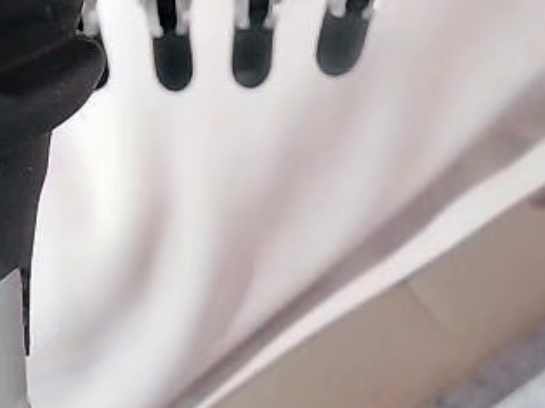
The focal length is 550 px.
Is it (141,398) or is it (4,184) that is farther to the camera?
(141,398)

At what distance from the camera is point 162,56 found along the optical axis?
172 mm

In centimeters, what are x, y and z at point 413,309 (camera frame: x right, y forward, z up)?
(9.3, 39.5, -7.2)

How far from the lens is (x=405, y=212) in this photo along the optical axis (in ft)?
1.239

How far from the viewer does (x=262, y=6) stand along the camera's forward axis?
0.158m

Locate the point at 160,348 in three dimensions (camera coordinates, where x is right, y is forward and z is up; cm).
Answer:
(-6.3, 30.1, -8.1)

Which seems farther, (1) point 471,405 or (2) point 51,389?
(1) point 471,405

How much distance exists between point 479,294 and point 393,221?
90 millimetres

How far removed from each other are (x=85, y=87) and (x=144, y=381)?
27.0 cm

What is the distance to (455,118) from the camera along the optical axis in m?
0.359

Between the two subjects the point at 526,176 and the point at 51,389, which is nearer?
the point at 51,389

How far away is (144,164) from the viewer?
0.892ft

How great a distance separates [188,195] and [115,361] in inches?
3.96

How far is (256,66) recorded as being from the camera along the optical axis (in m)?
0.180

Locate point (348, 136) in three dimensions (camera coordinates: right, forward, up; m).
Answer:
(0.041, 0.321, 0.038)

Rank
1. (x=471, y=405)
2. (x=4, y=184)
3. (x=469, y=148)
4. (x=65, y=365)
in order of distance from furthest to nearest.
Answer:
(x=471, y=405) > (x=469, y=148) > (x=65, y=365) > (x=4, y=184)

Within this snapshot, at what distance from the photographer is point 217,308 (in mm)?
313

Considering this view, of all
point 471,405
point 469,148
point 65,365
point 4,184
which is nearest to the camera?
point 4,184

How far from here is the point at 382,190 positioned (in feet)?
1.155

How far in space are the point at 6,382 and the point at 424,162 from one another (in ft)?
1.055

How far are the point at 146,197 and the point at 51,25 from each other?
223mm

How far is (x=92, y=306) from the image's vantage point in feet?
0.897

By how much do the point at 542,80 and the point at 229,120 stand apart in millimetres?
216
